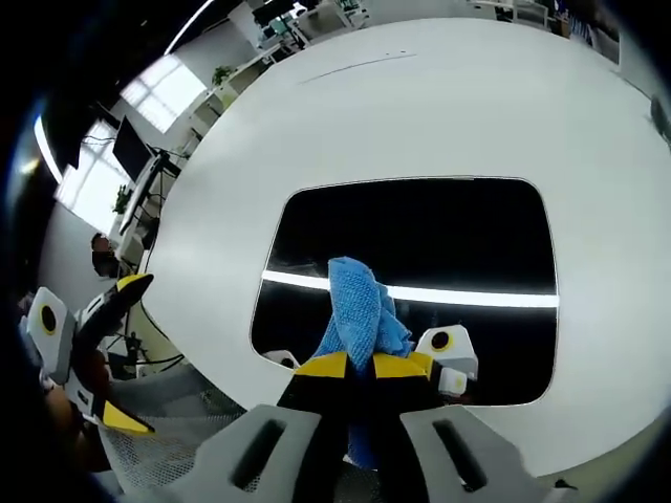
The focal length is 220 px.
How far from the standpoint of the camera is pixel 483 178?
143mm

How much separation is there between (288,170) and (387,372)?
0.245 meters

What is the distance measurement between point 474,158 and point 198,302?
1.135ft

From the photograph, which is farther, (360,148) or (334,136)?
(334,136)

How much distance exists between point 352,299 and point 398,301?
0.130 ft

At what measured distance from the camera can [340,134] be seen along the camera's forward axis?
24.2 cm

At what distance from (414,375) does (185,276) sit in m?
0.337

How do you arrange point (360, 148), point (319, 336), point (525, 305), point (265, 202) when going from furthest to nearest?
point (265, 202), point (360, 148), point (319, 336), point (525, 305)

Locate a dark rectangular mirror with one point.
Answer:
(419, 246)

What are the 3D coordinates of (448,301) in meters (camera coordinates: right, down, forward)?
(0.062, 0.029, 0.124)

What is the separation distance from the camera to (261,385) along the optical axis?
0.514 feet

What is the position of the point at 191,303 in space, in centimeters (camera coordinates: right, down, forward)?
(-21.2, 6.6, 24.0)

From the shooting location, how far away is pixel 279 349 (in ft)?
0.517

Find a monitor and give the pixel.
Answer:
(133, 137)

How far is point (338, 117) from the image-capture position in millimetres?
262

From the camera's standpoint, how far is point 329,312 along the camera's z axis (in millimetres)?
154

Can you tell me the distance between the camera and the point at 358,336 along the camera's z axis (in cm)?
10.2

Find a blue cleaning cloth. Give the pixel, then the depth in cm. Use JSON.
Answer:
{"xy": [359, 309], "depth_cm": 10.9}

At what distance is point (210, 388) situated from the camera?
0.655 ft

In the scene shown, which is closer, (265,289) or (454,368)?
(454,368)
